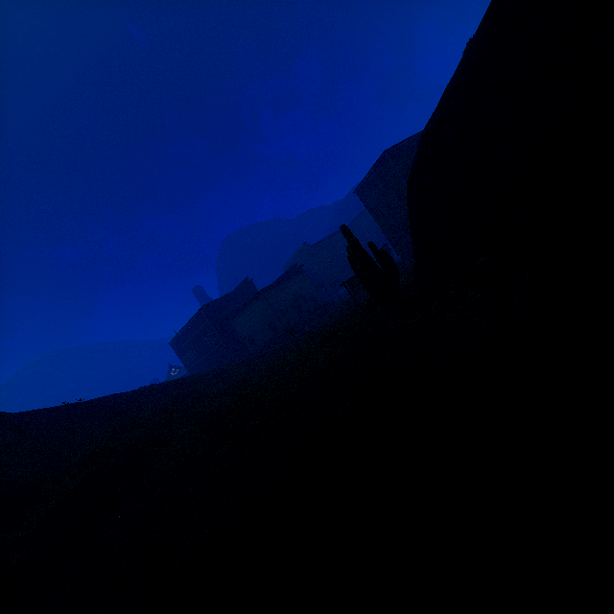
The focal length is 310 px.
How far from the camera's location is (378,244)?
77438 mm

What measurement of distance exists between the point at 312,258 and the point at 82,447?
48143 mm

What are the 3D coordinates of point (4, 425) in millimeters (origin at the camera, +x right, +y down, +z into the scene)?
(-19873, 7779, 20156)

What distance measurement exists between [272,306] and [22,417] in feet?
86.7

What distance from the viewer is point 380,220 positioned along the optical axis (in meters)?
39.4

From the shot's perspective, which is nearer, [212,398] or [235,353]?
[212,398]

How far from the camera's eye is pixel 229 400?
20000 mm

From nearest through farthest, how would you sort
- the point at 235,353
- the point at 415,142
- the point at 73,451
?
1. the point at 73,451
2. the point at 415,142
3. the point at 235,353

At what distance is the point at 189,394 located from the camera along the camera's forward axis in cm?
2559

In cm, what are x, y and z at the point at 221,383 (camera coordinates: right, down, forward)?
(-784, 697, 2805)

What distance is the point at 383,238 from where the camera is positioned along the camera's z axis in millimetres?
75750

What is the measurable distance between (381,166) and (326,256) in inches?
1086

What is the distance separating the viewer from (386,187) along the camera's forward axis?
1395 inches

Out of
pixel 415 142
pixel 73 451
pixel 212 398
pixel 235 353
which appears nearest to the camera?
pixel 73 451

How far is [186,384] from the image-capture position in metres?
30.3

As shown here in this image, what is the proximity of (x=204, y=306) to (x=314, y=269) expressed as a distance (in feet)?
78.1

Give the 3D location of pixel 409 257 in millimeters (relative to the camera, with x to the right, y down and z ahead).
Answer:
(12033, -5819, 36156)

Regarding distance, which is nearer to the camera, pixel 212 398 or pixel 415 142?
pixel 212 398

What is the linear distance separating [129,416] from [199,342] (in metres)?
29.4

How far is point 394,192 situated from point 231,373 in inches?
1042

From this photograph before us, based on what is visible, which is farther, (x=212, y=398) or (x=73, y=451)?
(x=212, y=398)

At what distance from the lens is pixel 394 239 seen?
129 feet

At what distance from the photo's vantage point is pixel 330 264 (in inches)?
2628
